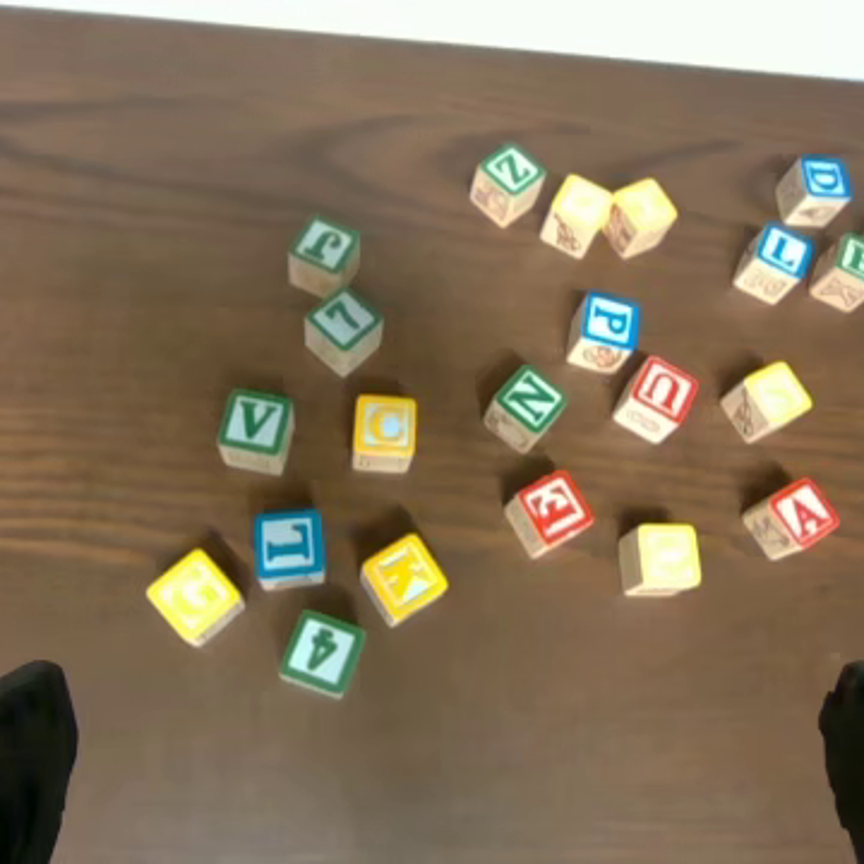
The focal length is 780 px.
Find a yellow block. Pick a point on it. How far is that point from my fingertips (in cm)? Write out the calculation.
Where the fingertips would meet: at (435, 709), depth: about 9.5 cm
Yellow block: at (193, 596), depth: about 34.3 cm
Forward = object depth - fingertip depth = 34.3 - 9.5 = 24.8 cm
Right of the fingertips: about -10.9 cm
Down from the fingertips: about 3.8 cm
Total distance = sqrt(forward^2 + right^2 + down^2) = sqrt(24.8^2 + (-10.9)^2 + 3.8^2) = 27.4 cm
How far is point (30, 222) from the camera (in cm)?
43.1
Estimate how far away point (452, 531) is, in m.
0.401
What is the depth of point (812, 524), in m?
0.398
